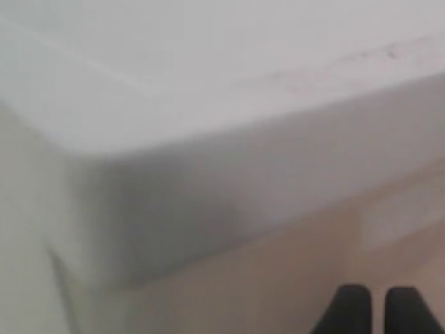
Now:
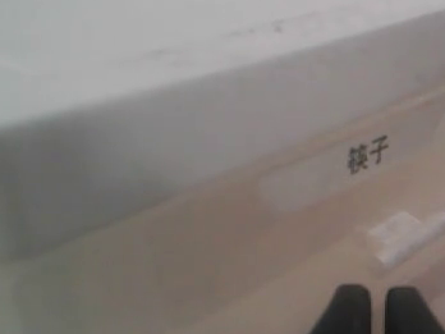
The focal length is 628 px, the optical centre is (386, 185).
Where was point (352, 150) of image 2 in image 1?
out of view
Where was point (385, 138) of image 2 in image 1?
out of view
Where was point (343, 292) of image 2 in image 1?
on the gripper
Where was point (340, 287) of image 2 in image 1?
on the gripper
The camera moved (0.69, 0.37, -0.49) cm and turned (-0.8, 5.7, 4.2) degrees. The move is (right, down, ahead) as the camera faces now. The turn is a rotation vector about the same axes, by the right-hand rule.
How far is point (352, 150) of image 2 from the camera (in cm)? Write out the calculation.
Match in image 1: out of view, so can't triangulate
Estimated depth ≈ 11.5 cm
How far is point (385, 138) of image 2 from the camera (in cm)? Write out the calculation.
Match in image 1: out of view, so can't triangulate
Estimated depth ≈ 12.3 cm
